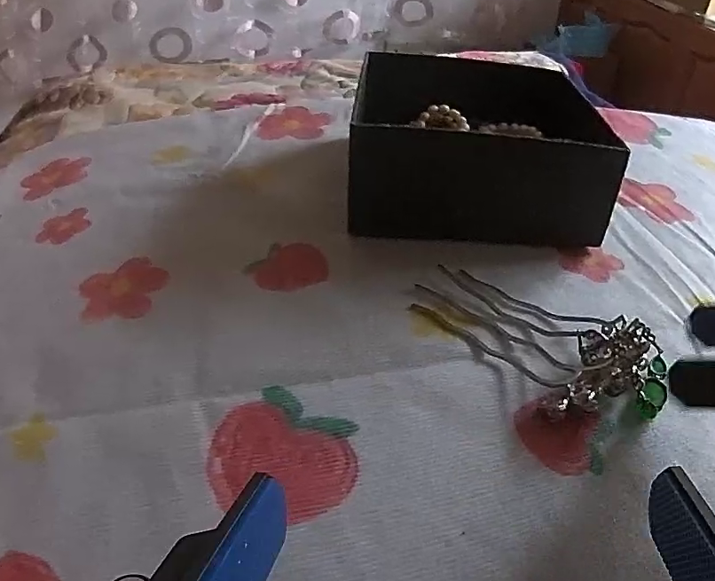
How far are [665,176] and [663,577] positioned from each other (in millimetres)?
294

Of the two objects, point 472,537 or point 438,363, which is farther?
point 438,363

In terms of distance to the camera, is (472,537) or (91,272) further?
(91,272)

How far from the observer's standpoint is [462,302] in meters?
0.23

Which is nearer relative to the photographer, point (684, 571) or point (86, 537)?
point (684, 571)

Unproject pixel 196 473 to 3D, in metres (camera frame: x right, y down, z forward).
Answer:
(-0.053, 0.056, 0.163)

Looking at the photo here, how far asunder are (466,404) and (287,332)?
0.07 m

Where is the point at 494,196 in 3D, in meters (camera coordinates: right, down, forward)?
(0.061, -0.043, 0.240)

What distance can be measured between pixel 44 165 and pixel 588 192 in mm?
351

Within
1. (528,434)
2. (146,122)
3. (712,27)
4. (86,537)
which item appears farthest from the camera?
(712,27)

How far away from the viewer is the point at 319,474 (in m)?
0.16

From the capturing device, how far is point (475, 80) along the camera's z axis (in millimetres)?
322

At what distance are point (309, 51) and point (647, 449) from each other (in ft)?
6.86

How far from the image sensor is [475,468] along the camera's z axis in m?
0.16

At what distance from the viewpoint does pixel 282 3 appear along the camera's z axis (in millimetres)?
1833

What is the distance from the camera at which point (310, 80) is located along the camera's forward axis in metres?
1.22

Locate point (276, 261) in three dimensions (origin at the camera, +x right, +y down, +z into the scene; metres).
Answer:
(-0.037, -0.013, 0.246)

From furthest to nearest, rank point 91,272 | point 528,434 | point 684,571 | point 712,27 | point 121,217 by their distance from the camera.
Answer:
point 712,27
point 121,217
point 91,272
point 528,434
point 684,571

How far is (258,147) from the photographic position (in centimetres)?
34.0

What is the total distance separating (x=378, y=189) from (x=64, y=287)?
156mm

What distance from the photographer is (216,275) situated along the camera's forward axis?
0.785 feet

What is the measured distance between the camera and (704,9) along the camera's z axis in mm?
1341

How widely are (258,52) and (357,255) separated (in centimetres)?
195.2
